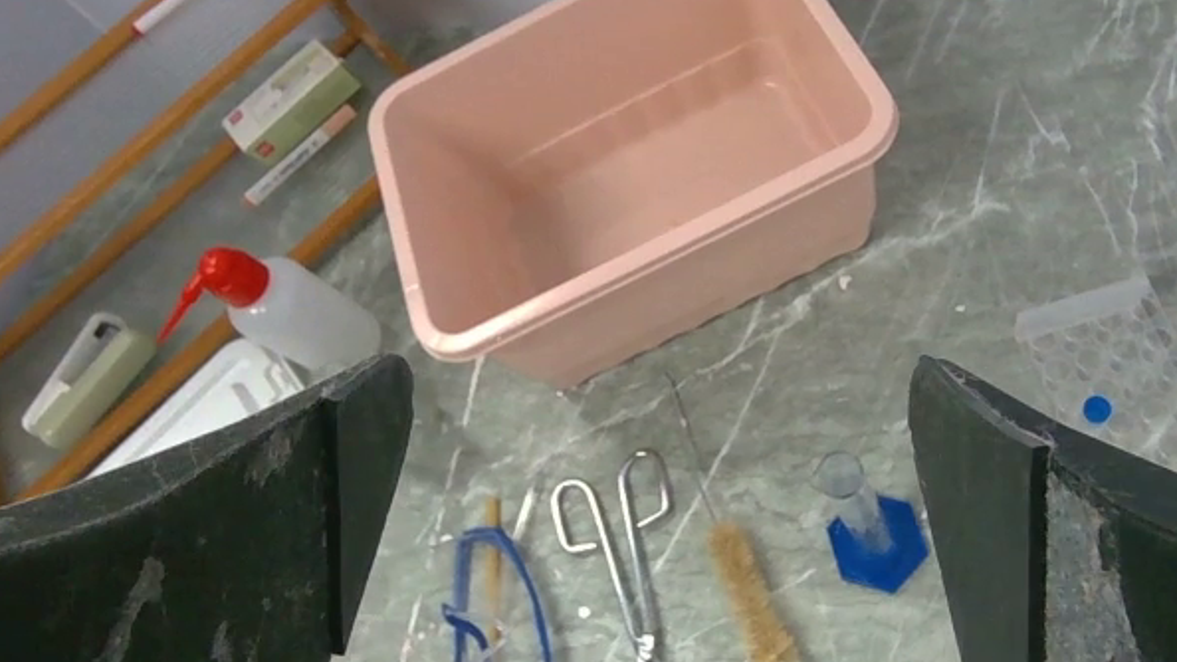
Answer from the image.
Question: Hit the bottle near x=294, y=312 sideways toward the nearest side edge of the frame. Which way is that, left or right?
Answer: left

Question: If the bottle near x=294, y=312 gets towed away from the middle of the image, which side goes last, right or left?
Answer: right

